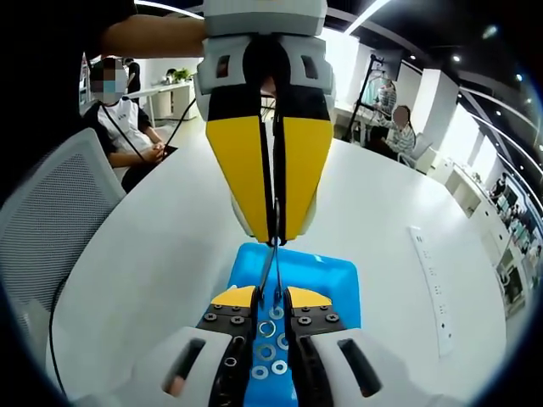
1. Check if the spot at (x=162, y=236) is closer to camera than the washers at pixel (x=267, y=331). True or false?
False.
2. Work out how far the spot at (x=148, y=255) is from the camera's viewpoint. Measure in meters. Use a full sentence.
The spot at (x=148, y=255) appears at a camera distance of 0.186 m.
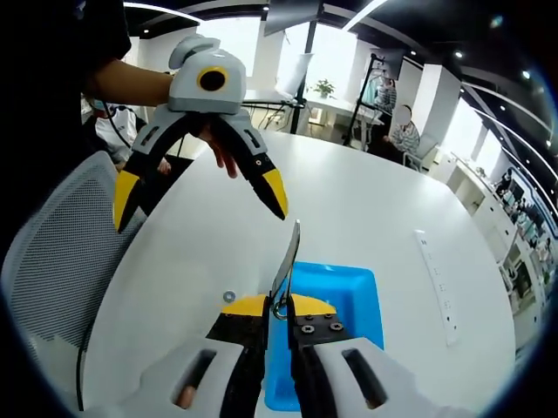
3. Check if the spot at (x=204, y=73) is closer to camera than the spot at (x=286, y=353). True or false?
True.
4. Work out how far the loose washer at pixel (x=228, y=297) is from the camera's viewpoint. Measure in meters. Use a full sentence.
The loose washer at pixel (x=228, y=297) appears at a camera distance of 0.213 m.
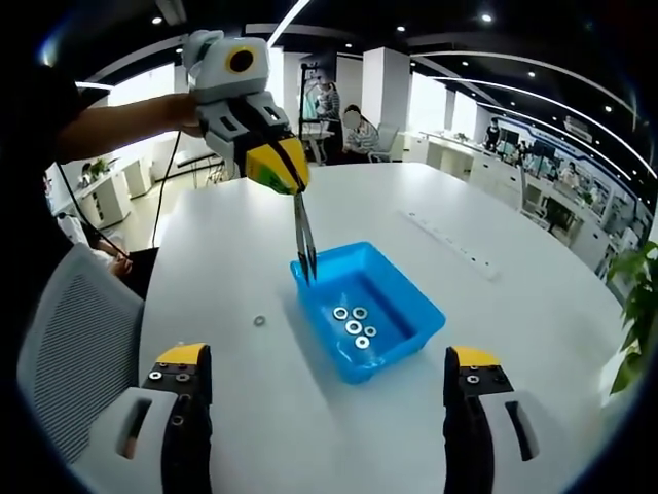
5. Check if the spot at (x=482, y=208) is closer to camera than the container at pixel (x=396, y=355). True or false?
False.
6. Work out how far the spot at (x=443, y=249) is from the camera's viewpoint. Measure in meters. Use a full sentence.
The spot at (x=443, y=249) appears at a camera distance of 0.402 m.
